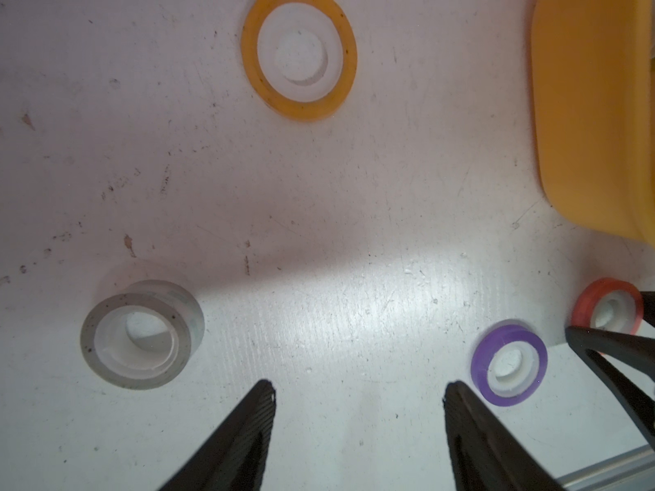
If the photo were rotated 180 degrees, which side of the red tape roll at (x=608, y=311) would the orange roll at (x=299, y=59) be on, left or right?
Right.
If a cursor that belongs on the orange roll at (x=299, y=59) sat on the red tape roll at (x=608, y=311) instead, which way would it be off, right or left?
Right.
